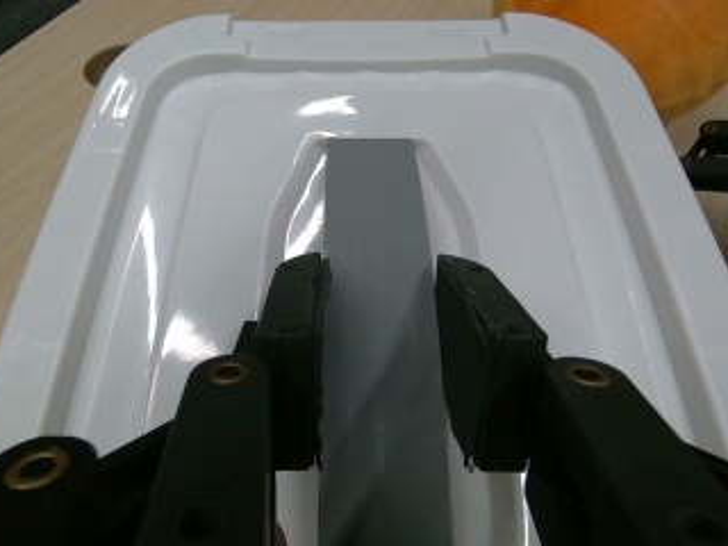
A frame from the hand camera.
| camera range to the grey handle at (381, 228) | 11.9 cm |
| pixel (481, 349) vs pixel (710, 26) closest | pixel (481, 349) |
| pixel (30, 169) distance from lens | 30.2 cm |
| pixel (492, 396) camera range | 7.7 cm |
| dist the grey handle at (381, 228) to pixel (492, 396) | 5.4 cm |
| distance camera to pixel (494, 326) | 7.8 cm |
| pixel (208, 506) vs pixel (483, 337) closest | pixel (208, 506) |
